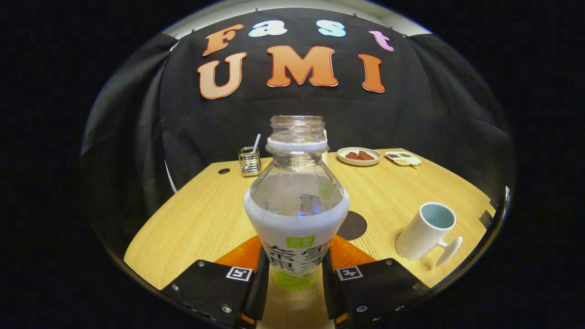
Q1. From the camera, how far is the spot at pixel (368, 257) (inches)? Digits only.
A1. 3.3

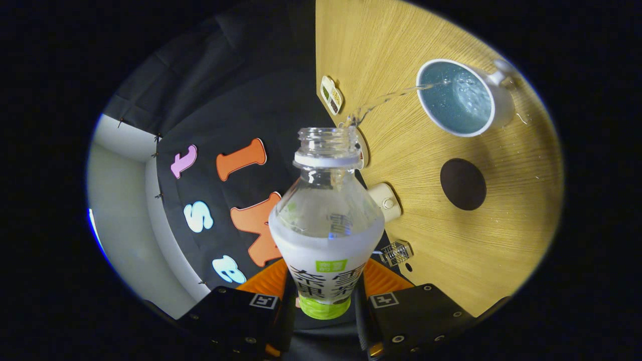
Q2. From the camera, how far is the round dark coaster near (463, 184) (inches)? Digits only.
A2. 8.1

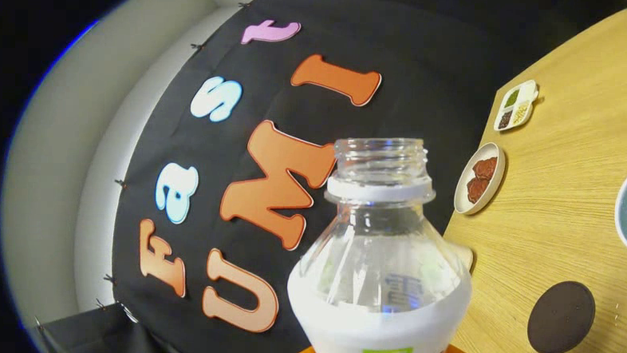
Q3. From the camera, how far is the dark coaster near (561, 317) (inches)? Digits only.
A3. 5.4

